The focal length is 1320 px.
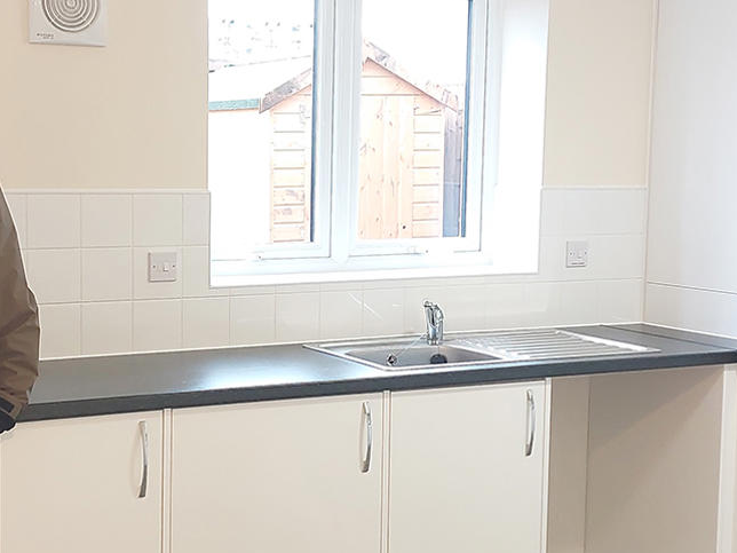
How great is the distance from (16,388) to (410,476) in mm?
1070

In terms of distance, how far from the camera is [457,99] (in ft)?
13.9

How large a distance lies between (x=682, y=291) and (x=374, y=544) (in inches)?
57.8

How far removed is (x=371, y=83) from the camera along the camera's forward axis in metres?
4.04

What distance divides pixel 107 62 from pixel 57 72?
13 cm

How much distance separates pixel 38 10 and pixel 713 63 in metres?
1.99

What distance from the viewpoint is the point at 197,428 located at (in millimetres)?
2939

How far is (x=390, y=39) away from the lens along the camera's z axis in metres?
4.07

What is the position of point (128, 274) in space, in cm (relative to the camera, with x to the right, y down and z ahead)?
(-63, -1, 341)

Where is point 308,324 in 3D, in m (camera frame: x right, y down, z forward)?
(-0.17, 0.14, 3.72)

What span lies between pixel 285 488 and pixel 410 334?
3.07ft

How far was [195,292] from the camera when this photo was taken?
11.6 feet

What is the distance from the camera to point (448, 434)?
3292mm

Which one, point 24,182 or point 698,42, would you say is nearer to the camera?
point 24,182

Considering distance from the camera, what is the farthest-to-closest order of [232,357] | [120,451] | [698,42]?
[698,42], [232,357], [120,451]

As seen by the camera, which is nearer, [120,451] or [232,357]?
[120,451]

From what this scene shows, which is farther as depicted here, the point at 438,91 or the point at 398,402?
the point at 438,91

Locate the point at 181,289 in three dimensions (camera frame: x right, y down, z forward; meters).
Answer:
(-0.50, 0.03, 3.50)

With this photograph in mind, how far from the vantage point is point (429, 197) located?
421cm

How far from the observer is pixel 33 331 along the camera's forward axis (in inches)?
104

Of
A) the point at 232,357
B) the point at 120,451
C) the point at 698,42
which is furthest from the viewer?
the point at 698,42

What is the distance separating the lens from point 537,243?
409cm

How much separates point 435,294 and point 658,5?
1.16 m
